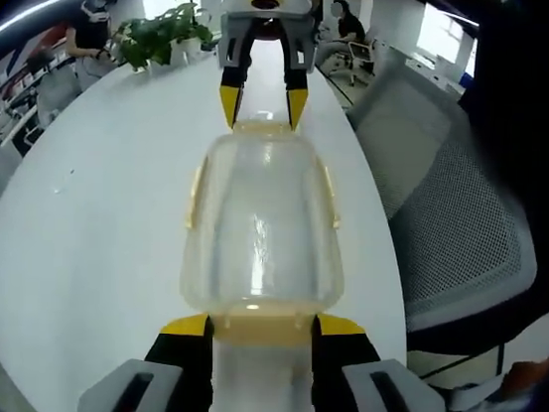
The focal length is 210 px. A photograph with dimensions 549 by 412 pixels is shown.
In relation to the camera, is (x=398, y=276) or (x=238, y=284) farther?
(x=398, y=276)

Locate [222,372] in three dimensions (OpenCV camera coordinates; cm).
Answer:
(-4.8, 15.5, 14.7)

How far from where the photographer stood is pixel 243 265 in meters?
0.183

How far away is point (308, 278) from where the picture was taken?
0.596 ft

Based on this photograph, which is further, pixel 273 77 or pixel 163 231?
pixel 273 77

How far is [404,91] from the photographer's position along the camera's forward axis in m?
0.298

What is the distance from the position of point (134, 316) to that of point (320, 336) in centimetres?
20.4

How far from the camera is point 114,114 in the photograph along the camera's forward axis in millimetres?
421

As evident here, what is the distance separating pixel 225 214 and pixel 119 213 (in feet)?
0.573

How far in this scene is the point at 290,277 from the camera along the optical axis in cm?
18.0

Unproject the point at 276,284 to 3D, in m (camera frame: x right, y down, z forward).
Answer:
(0.002, 0.068, 0.175)

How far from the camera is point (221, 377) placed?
0.471 feet

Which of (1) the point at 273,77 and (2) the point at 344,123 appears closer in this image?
(2) the point at 344,123

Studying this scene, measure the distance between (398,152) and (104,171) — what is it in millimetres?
529

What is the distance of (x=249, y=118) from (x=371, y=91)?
0.263 m

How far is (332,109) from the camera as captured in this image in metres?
0.421

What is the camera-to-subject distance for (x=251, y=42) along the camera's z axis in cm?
17.5

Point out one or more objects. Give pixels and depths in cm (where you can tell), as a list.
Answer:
- white table (90, 244)
- grey mesh office chair (457, 224)
- clear plastic container (263, 224)
- end latch (259, 128): 21.5 cm
